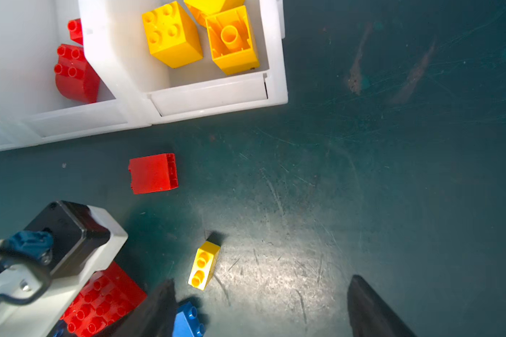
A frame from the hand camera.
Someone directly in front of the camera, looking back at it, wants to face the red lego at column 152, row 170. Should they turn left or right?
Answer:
right
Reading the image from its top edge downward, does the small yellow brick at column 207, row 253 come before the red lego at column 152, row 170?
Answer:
no
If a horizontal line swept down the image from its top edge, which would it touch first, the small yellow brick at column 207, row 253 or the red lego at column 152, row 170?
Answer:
the red lego
